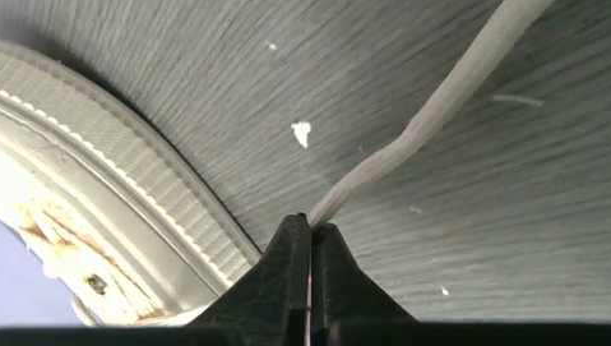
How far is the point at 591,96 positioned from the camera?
93 millimetres

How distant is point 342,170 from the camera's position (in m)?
0.153

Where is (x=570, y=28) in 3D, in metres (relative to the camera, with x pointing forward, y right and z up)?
(0.088, 0.043, 0.023)

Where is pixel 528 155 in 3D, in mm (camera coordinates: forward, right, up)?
(109, 45, 4)

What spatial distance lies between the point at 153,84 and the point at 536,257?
0.132 meters

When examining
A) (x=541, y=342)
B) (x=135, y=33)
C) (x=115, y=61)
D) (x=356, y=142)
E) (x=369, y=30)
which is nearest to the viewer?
(x=541, y=342)

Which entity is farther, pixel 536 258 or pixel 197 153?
pixel 197 153

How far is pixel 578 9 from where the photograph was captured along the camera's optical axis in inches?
3.34

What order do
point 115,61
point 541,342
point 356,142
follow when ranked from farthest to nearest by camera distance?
1. point 115,61
2. point 356,142
3. point 541,342

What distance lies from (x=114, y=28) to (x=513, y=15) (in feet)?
0.437

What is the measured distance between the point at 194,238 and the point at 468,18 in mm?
137

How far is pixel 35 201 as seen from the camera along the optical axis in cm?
20.6

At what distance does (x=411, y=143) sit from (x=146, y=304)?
0.130 m

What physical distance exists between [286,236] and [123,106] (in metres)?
0.105

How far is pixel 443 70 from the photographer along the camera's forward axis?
0.359ft

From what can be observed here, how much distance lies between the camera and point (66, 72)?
202 millimetres

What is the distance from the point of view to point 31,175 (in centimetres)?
19.3

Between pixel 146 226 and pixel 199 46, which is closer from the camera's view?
pixel 199 46

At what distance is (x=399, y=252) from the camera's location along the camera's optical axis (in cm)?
16.3

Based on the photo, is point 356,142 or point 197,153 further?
point 197,153

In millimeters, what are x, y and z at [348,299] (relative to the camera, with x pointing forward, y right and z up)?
(92, 7, -21)

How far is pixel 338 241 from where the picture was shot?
126 mm

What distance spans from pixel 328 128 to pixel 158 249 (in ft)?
0.291
